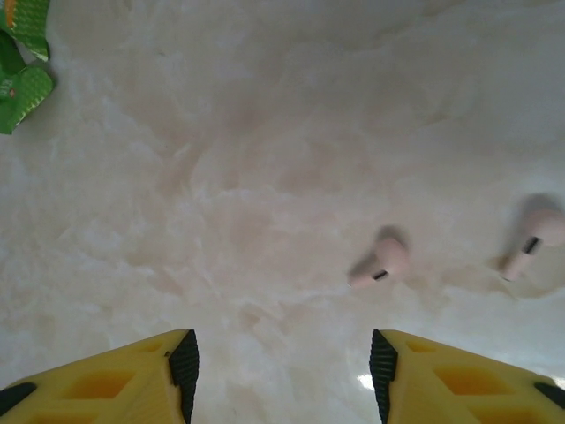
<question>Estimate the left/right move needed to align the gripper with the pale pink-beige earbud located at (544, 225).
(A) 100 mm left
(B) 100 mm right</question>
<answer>B</answer>
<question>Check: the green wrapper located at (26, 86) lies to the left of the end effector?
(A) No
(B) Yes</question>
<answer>B</answer>
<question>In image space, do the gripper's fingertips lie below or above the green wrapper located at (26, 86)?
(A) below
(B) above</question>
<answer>A</answer>
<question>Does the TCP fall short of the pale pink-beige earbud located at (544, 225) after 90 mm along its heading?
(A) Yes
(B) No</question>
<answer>B</answer>
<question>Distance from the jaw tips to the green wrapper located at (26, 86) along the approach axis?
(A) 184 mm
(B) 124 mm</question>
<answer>A</answer>
